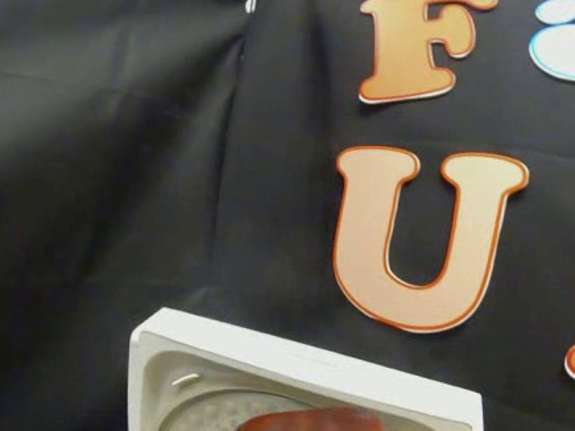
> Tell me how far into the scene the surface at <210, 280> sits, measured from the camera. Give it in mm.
820 millimeters
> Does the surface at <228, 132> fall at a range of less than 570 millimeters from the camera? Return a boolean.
false
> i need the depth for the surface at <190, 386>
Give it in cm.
23.0 centimeters
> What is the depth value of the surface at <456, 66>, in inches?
22.9 inches
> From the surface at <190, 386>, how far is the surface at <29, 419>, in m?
0.785 meters
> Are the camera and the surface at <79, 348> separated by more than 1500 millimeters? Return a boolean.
false
